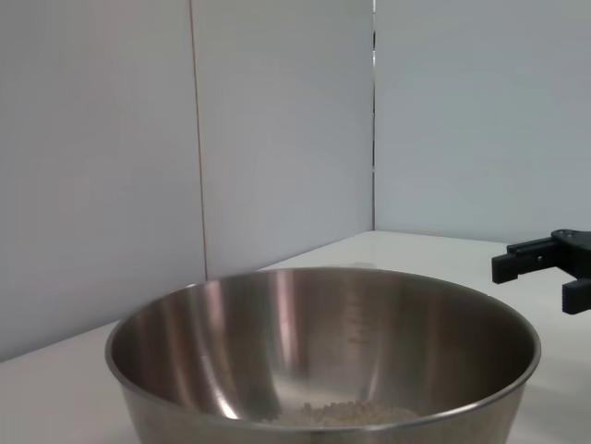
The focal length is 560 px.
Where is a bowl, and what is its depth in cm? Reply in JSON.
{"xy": [277, 342], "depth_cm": 39.9}
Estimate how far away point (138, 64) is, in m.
0.56
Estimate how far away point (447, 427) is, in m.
0.22
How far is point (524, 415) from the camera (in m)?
0.37
